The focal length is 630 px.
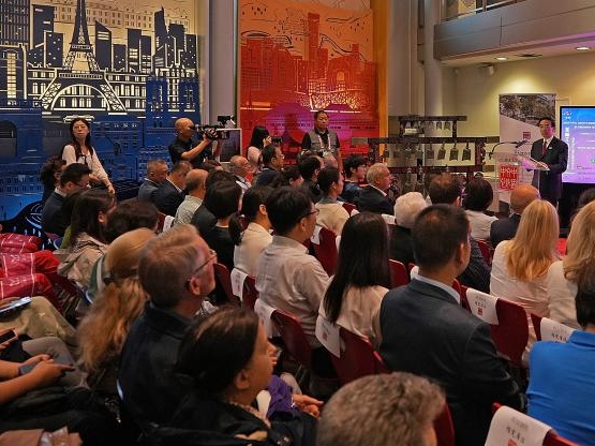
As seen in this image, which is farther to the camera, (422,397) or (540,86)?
(540,86)

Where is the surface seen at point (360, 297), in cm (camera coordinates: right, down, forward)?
(26, 30, 257)

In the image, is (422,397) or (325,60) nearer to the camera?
(422,397)

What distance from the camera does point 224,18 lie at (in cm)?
919

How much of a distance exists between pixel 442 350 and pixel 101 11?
792 cm

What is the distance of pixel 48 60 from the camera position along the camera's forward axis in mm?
8226

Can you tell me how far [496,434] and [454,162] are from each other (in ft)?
28.0

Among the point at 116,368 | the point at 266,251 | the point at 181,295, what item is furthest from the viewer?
the point at 266,251

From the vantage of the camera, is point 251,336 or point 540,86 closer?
point 251,336

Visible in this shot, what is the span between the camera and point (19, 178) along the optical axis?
27.0 ft

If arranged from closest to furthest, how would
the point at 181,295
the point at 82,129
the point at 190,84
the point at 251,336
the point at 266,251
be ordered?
the point at 251,336, the point at 181,295, the point at 266,251, the point at 82,129, the point at 190,84

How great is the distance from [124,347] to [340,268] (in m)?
0.96

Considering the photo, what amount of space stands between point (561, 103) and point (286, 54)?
15.0ft

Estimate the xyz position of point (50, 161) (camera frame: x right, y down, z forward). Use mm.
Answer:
(-2133, -549, 5780)

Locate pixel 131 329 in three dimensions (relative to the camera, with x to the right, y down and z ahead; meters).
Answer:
(-0.50, 0.32, 2.04)

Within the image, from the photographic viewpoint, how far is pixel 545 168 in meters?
8.10

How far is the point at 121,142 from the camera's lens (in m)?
8.82

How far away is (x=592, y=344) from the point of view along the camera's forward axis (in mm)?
1585

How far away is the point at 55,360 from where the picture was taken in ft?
8.84

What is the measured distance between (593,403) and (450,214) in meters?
0.84

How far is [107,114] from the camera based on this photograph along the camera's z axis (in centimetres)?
870

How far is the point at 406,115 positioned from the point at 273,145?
13.0 ft

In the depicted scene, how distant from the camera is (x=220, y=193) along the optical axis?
4008 mm
